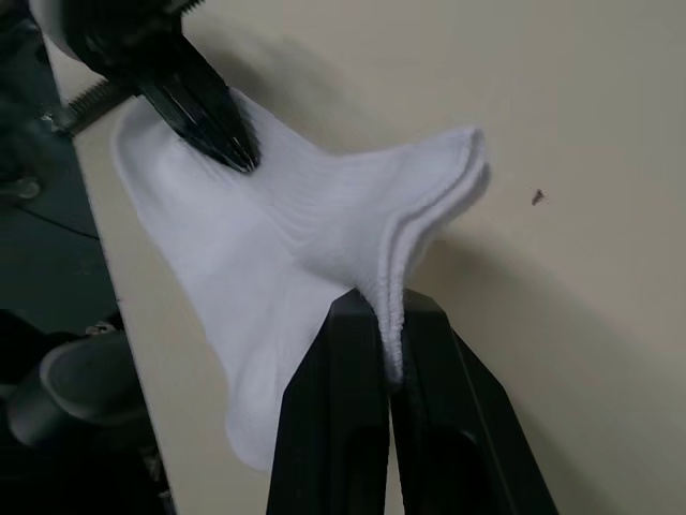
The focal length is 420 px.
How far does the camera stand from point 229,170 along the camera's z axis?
0.199 m

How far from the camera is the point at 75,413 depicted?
11.43 inches

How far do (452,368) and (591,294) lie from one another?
9.0 centimetres

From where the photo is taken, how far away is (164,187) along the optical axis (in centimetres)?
20.9

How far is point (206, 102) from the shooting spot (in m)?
0.189

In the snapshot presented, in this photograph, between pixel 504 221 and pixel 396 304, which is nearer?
pixel 396 304

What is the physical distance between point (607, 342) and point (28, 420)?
350 millimetres

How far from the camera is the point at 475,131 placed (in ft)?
0.309

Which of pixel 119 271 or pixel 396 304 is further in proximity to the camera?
pixel 119 271

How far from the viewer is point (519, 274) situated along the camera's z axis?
5.51 inches

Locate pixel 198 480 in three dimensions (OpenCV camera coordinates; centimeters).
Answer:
(-4.8, 7.5, 13.8)

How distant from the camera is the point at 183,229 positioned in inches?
7.68

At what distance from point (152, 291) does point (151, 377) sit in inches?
1.56

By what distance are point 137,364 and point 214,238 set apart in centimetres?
6.0

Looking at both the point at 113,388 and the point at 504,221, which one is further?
the point at 113,388

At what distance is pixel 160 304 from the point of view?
0.180m

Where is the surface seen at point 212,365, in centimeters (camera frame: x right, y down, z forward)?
(-4.9, 4.2, 15.8)

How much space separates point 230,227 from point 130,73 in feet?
0.297

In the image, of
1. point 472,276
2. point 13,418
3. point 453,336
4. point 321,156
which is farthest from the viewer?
point 13,418

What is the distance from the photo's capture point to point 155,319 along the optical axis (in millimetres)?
177

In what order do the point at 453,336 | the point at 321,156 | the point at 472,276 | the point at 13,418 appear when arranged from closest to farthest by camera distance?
the point at 453,336
the point at 472,276
the point at 321,156
the point at 13,418

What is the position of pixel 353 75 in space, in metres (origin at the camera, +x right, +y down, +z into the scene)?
(0.005, -0.093, 0.216)

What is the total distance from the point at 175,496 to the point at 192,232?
0.107 meters
